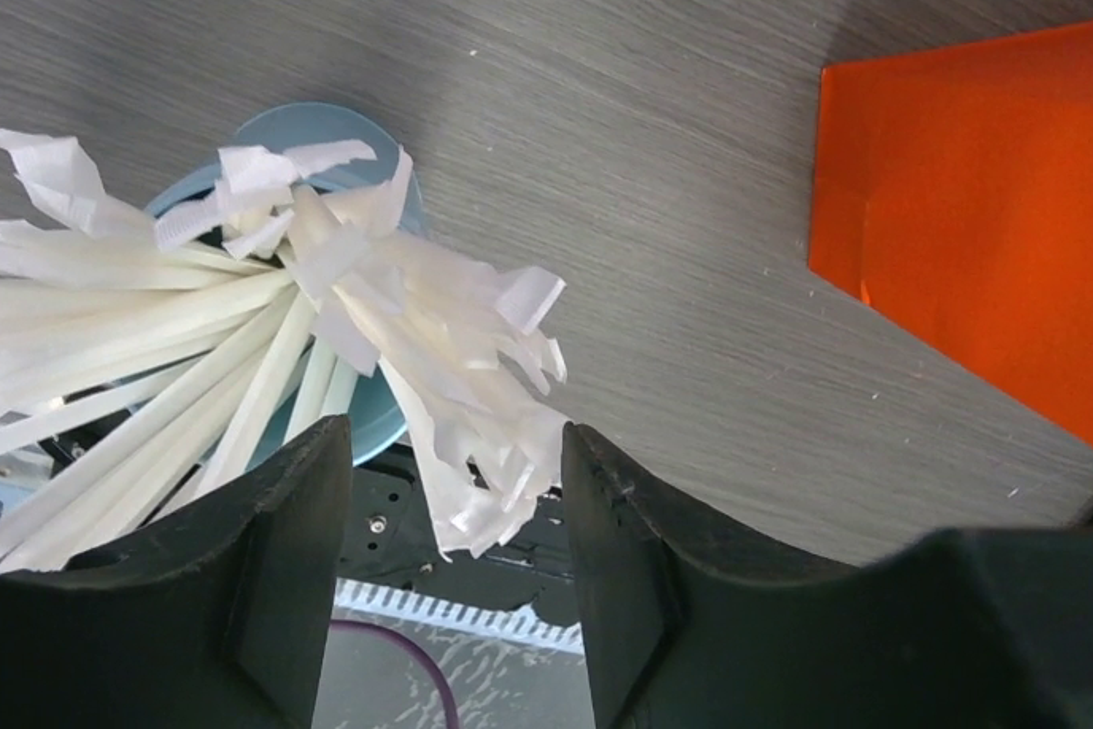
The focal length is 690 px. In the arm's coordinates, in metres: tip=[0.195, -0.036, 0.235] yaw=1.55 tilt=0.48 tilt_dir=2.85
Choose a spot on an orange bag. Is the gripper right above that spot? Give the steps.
Orange bag: pixel (977, 189)
Going straight down, the gripper lands at: (450, 418)
Error right in the image ≈ 0.214 m
Error up in the image ≈ 0.028 m
Image right, in the arm's axes = (cos(yaw), sin(yaw)) = (cos(1.55), sin(1.55)) = (0.021, 1.000)
Image up, in the arm's axes = (-sin(yaw), cos(yaw)) = (-1.000, 0.021)
Move = error right × image right + error up × image up = 0.214 × (0.021, 1.000) + 0.028 × (-1.000, 0.021) = (-0.024, 0.215) m
Goal = tip + move = (0.195, -0.036) + (-0.024, 0.215) = (0.171, 0.179) m
Length of the move = √((-0.024)² + 0.215²) = 0.216 m
Lined up (within 0.02 m)? 0.216 ≥ 0.02, so no
